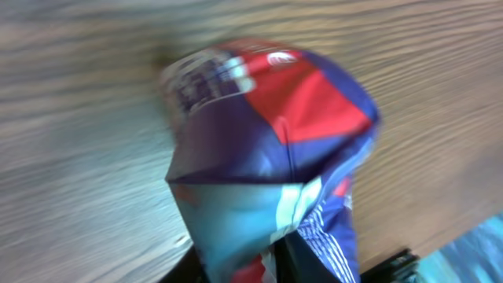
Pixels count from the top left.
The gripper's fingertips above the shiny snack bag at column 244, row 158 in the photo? No.
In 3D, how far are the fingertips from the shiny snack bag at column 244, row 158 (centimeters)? About 3.2 centimetres from the shiny snack bag.
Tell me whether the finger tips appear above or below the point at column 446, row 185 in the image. The finger tips appear below the point at column 446, row 185 in the image.
